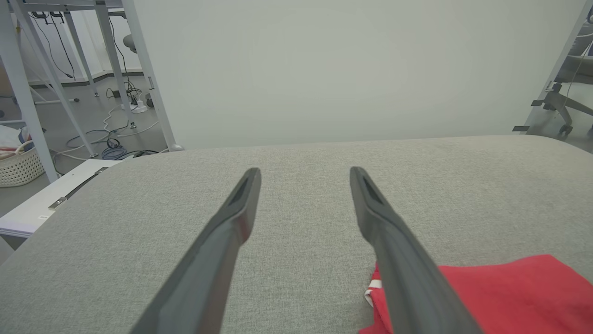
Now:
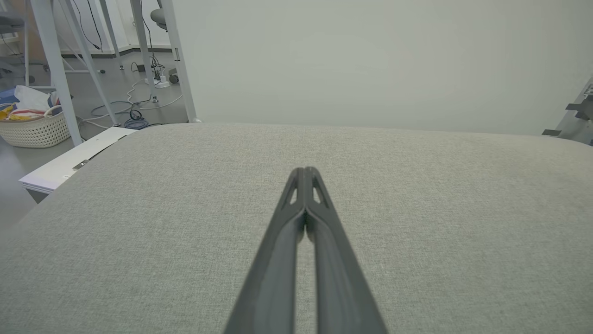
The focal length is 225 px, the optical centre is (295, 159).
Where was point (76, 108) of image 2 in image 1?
[49, 142]
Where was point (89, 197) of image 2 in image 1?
[64, 244]
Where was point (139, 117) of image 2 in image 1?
[117, 145]
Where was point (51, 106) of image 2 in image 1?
[22, 142]
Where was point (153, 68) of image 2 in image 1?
[129, 93]
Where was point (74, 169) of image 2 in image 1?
[50, 208]
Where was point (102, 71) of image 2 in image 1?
[75, 100]
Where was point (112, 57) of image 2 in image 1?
[86, 85]
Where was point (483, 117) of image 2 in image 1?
[454, 120]
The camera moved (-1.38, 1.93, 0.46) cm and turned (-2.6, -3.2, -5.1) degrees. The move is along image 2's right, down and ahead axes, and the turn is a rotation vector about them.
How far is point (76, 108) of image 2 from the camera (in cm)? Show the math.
Same point in image 1: (49, 142)
Lens distortion: too large to triangulate
Depth by eye ≈ 137.5 cm
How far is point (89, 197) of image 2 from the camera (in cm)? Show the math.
Same point in image 1: (64, 244)
Lens distortion: too large to triangulate
Depth by eye ≈ 28.5 cm
